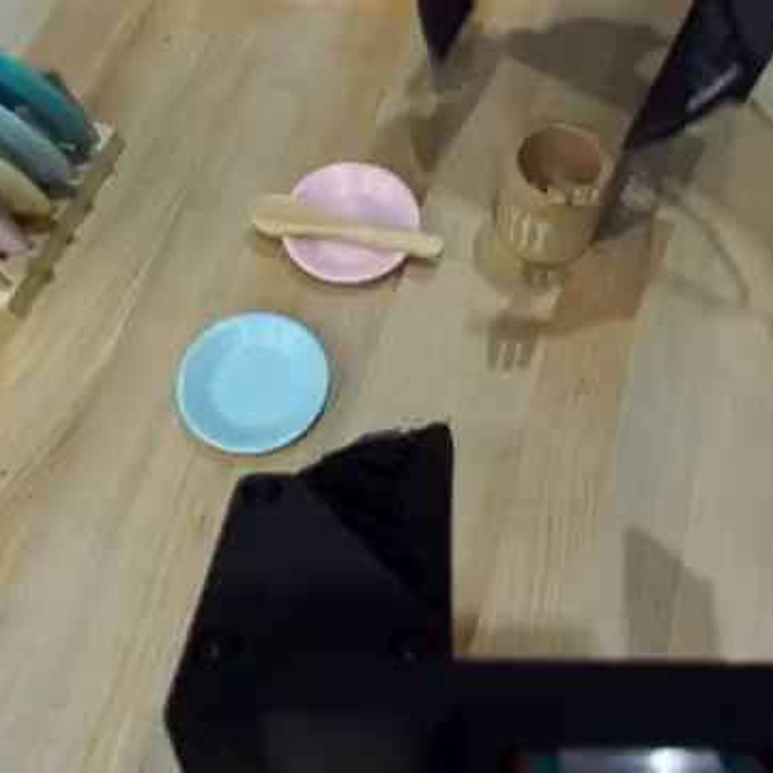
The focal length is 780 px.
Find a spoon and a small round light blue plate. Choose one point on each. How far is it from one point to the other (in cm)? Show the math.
Spoon: at (282, 215), depth ≈ 43.9 cm
Small round light blue plate: at (254, 368), depth ≈ 41.9 cm
Gap in the image plane ≈ 8.7 cm
Depth gap = 43.9 − 41.9 = 2.0 cm
Total distance = √(gap in the image plane² + depth gap²) = √(8.7² + 2.0²) = 8.9 cm
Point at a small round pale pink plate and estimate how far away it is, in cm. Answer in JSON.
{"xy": [359, 192], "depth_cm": 45.7}
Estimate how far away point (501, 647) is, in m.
0.374
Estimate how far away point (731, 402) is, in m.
0.422
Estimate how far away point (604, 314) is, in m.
0.440
